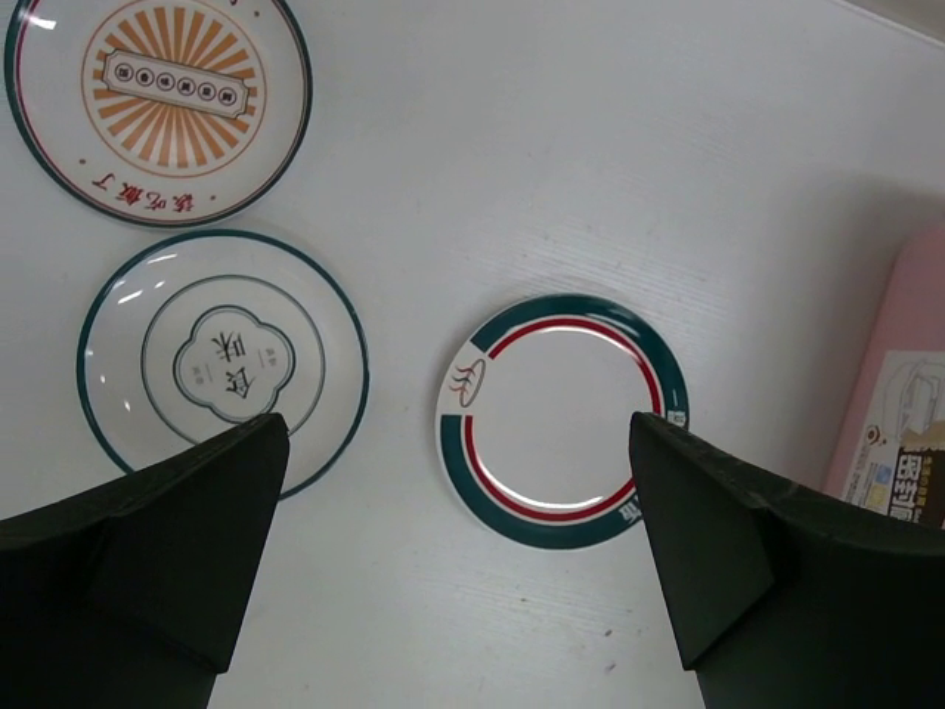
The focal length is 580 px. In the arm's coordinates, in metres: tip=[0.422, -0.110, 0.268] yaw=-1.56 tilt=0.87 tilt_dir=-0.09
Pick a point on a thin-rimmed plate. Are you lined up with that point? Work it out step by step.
Thin-rimmed plate: pixel (222, 328)
Where the gripper would land if lowered straight down: (423, 378)
Offset right in the image ≈ -0.132 m
Offset up in the image ≈ 0.033 m
Image right, in the arm's axes = (cos(yaw), sin(yaw)) = (cos(-1.56), sin(-1.56)) = (0.011, -1.000)
Image up, in the arm's axes = (-sin(yaw), cos(yaw)) = (1.000, 0.011)
Move = offset right * image right + offset up * image up = -0.132 * (0.011, -1.000) + 0.033 * (1.000, 0.011) = (0.032, 0.132) m
Target = tip + move = (0.422, -0.110) + (0.032, 0.132) = (0.454, 0.022) m
Distance to move = sqrt(0.032^2 + 0.132^2) = 0.136 m
Lined up (within 0.02 m)? 0.136 >= 0.02, so no
